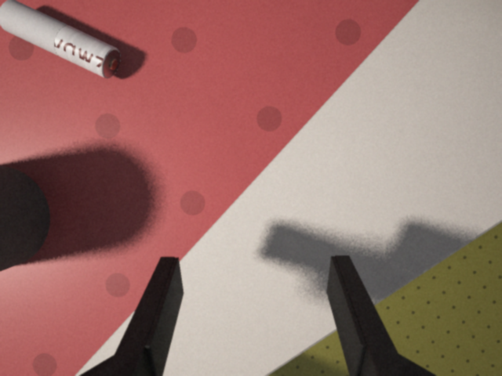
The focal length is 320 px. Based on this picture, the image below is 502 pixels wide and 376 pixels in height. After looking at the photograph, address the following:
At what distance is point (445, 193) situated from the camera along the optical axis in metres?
0.156

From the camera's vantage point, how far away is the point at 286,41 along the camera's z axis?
15.3 centimetres

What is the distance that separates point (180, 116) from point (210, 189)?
1.51 inches

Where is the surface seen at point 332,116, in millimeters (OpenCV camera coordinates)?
(39, -34, 155)

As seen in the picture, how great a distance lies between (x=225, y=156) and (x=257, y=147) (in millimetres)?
16

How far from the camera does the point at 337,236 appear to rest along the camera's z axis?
157mm

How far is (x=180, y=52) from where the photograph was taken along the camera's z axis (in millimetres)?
153

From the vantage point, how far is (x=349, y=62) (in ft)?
0.503

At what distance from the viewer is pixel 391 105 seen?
154 millimetres

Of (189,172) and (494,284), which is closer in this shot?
(189,172)

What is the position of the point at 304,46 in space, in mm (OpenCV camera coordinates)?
(25, -67, 153)

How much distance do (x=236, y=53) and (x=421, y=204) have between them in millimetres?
115

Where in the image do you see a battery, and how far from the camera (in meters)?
[60,38], 0.139 meters

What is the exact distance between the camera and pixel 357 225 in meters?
0.157

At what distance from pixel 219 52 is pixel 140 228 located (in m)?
0.093

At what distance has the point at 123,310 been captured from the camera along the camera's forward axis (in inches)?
6.27
